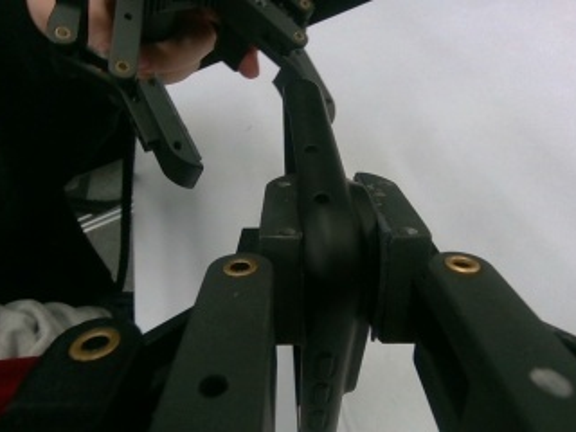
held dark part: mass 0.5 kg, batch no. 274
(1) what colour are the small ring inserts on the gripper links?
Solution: Brass or gold
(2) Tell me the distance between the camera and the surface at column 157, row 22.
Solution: Around 19.6 cm
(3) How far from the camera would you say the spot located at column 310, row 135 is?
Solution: Around 11.0 cm
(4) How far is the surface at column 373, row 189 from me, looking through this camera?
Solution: Around 9.7 cm
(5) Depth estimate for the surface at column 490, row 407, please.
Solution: Around 4.9 cm
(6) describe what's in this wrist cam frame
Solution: A dark two-jaw gripper is holding a long dark object over a pale surface, with a hand and another dark linkage mechanism at the upper left.
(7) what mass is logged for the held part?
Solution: The held part's mass is logged as 0.5 kg.
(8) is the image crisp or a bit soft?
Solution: It's a bit soft and grainy, with little fine detail in the dark parts.
